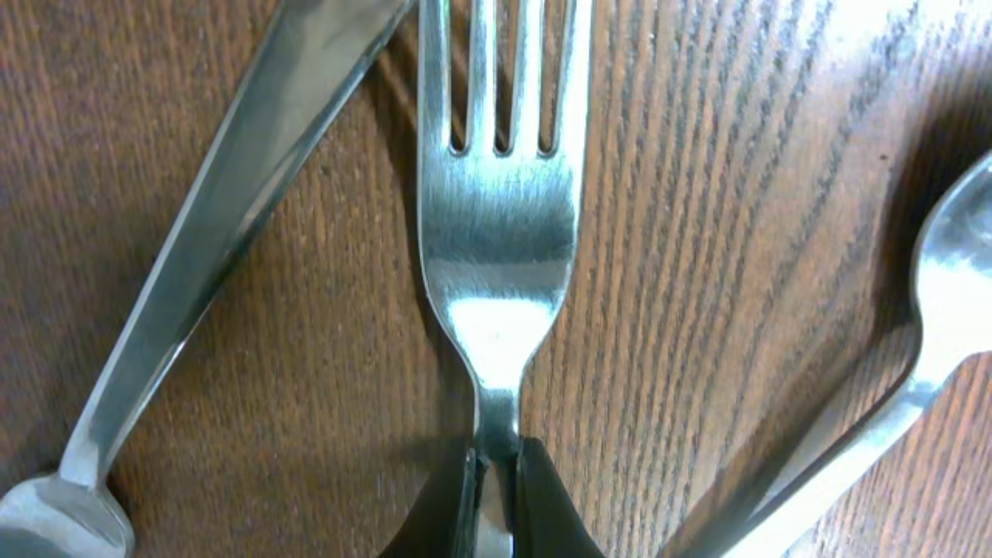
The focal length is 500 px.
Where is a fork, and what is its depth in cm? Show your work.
Position in the image: (498, 199)
Edges: (423, 273), (569, 279)
Apparent size = √((569 - 423)² + (279 - 273)²) = 146 px
Real size ≈ 2.3 cm
Distance = focal length × real size / apparent size = 500 × 2.3 / 146 = 7.9 cm
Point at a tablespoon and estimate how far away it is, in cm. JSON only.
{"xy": [64, 520], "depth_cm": 9.9}
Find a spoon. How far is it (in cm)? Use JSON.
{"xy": [952, 256], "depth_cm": 8.5}
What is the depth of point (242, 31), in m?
0.076
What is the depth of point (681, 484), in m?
0.101
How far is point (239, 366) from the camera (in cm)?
9.1
